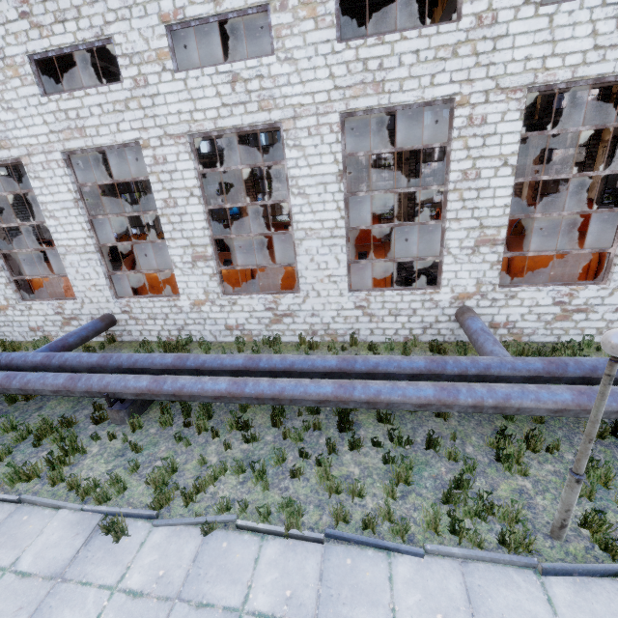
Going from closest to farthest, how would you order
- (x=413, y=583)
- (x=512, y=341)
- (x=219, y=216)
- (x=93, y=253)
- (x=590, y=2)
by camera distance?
1. (x=413, y=583)
2. (x=590, y=2)
3. (x=512, y=341)
4. (x=93, y=253)
5. (x=219, y=216)

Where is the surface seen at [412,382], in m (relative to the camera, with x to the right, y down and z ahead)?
(2.14, 1.52, 6.38)

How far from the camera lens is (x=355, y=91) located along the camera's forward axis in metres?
8.02

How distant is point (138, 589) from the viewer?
4.55 meters

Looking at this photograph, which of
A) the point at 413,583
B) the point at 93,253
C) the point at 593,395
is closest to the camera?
the point at 413,583

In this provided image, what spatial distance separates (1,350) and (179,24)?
1322 centimetres

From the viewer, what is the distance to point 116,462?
6.81 meters

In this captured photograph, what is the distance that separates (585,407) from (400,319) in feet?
17.3

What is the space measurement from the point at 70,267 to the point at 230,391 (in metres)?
9.33

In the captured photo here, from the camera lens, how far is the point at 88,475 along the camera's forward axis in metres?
6.54

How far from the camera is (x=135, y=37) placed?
838 centimetres

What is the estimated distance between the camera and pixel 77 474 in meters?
6.31

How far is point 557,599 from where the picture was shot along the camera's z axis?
13.2ft

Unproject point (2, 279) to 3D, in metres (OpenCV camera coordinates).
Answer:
(-12.32, -1.18, 12.42)

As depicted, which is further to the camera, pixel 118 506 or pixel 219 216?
pixel 219 216

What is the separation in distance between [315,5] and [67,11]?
22.4 ft

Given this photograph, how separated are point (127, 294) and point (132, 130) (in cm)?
800

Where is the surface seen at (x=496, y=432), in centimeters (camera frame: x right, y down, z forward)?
(402, 264, 662)

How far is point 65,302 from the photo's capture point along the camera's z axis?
12.3 m

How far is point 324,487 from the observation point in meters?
5.67

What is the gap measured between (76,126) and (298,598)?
13.1m

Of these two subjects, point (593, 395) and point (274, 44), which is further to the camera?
point (274, 44)

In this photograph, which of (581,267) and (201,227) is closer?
(201,227)
